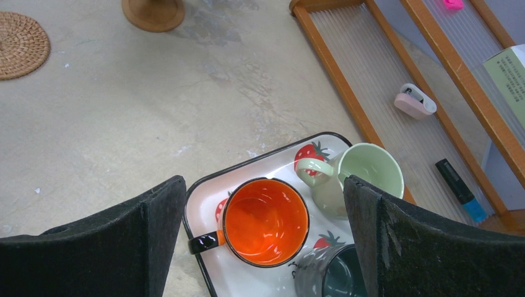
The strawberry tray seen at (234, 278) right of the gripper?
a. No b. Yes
a

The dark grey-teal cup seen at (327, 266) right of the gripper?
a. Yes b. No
a

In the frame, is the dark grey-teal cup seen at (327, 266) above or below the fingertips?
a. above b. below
b

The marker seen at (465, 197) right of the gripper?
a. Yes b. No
a

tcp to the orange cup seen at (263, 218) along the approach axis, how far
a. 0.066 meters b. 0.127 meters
a

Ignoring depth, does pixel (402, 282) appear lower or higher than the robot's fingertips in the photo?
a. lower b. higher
a

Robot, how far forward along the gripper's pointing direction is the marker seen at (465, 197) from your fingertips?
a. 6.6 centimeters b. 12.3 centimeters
b

